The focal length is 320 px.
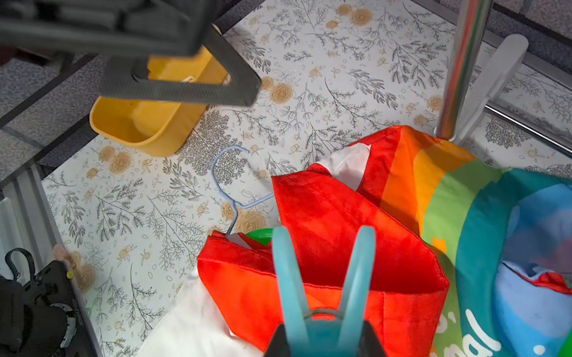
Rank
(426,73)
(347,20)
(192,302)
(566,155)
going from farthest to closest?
(347,20), (426,73), (566,155), (192,302)

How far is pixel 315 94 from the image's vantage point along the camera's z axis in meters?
0.532

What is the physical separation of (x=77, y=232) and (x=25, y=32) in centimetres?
58.8

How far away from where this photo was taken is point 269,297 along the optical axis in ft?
0.963

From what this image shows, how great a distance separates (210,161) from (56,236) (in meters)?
0.282

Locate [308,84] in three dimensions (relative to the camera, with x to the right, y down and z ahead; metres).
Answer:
(0.042, -0.154, 0.545)

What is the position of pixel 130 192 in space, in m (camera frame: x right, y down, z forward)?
(-0.255, 0.019, 0.568)

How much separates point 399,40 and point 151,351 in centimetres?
53.1

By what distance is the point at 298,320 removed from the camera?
0.284 ft

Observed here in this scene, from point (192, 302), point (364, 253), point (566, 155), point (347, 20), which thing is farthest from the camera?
point (347, 20)

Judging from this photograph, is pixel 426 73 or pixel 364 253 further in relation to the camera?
pixel 426 73

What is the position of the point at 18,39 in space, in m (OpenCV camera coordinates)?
(-0.052, -0.026, 0.067)

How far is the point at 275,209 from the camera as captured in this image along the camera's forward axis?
1.564 feet

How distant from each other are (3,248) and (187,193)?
0.337 meters

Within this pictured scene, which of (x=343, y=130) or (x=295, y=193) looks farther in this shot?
(x=343, y=130)

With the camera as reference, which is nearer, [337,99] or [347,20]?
[337,99]

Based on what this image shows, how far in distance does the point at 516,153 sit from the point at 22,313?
64.6 centimetres

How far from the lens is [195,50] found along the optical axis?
7.3 cm

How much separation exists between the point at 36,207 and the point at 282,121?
46.0 cm

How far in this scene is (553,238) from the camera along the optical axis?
0.335 meters

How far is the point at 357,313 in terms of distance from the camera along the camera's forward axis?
0.086 m

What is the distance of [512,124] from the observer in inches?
16.29

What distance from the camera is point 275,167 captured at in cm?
50.3
